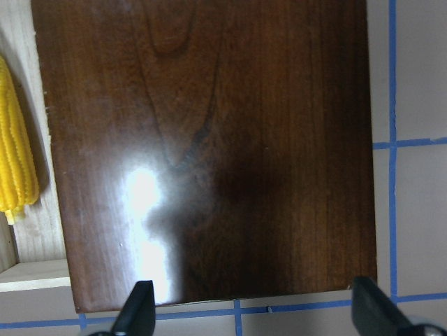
| sideways alignment to the corn at [15, 161] | left by 221 mm |
| distance camera to the corn at [15, 161] | 320 mm |
